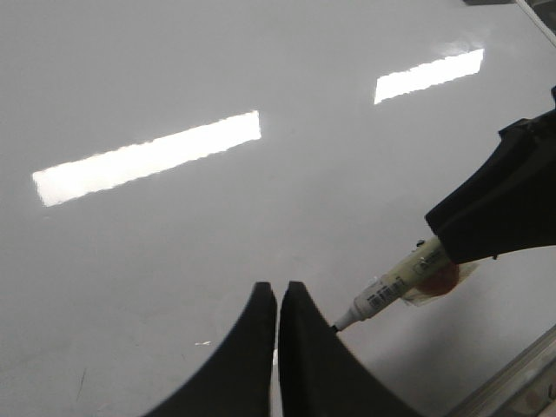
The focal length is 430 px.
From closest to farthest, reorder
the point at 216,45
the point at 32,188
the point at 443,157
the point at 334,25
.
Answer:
the point at 32,188, the point at 216,45, the point at 443,157, the point at 334,25

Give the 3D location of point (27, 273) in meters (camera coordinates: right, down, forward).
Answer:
(-0.146, 0.048, 0.252)

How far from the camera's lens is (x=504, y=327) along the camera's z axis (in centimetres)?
35.4

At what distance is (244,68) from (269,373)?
343mm

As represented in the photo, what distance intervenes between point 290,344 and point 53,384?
0.666 ft

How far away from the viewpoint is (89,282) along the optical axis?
26.0cm

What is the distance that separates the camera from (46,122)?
29.9 centimetres

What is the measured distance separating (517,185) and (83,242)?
247mm

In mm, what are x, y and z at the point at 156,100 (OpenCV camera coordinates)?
(-95, -71, 337)

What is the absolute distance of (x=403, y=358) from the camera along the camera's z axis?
0.31m

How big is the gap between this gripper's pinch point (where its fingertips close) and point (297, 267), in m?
0.20

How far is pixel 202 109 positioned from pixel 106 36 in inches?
3.85

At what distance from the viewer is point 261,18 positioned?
423 millimetres

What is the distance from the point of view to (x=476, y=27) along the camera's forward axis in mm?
544

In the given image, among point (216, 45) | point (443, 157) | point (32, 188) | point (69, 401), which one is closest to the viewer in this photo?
point (69, 401)

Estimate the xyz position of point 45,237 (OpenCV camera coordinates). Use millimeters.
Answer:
(-142, 28, 264)

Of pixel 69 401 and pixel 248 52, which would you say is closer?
pixel 69 401

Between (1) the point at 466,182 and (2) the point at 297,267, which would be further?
(2) the point at 297,267

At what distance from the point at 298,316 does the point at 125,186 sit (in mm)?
233

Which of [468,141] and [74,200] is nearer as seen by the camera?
[74,200]

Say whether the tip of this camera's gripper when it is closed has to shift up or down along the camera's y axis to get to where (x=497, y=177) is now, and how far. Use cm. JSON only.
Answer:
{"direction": "up", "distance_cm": 4.0}

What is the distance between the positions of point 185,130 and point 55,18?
138mm

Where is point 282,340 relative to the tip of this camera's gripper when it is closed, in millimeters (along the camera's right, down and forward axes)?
(1, 1, -19)

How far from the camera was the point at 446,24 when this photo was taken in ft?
1.72

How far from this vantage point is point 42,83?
1.024 feet

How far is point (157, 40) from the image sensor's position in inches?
14.44

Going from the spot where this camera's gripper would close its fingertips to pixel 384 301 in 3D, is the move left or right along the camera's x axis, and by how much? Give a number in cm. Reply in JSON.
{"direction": "right", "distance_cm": 5.9}
